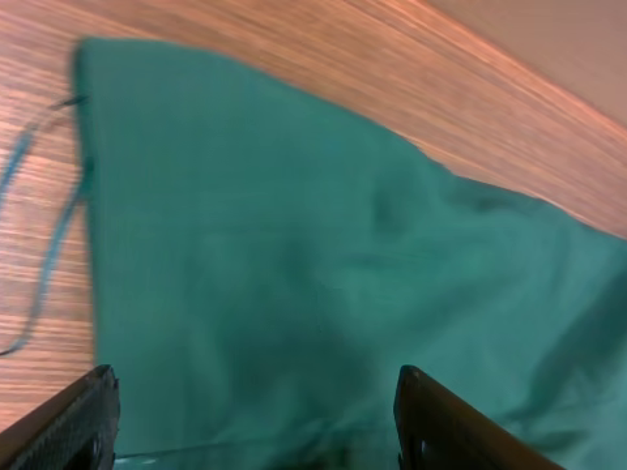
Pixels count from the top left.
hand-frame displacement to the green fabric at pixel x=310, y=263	2.8 cm right, 4.3 cm down, 13.1 cm forward
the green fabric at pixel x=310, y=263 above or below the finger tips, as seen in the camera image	above
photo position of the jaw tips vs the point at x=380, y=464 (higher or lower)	higher
